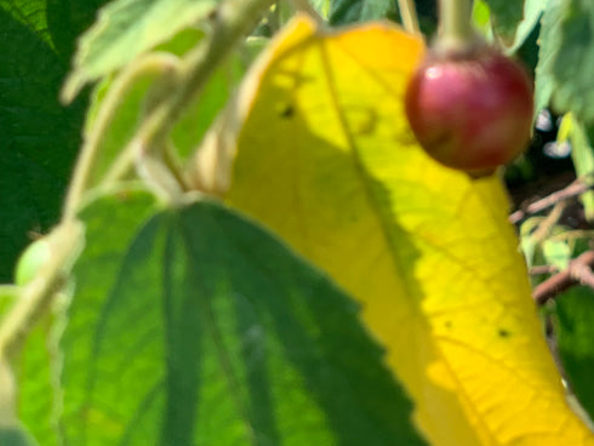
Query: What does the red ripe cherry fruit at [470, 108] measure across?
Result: 13 mm
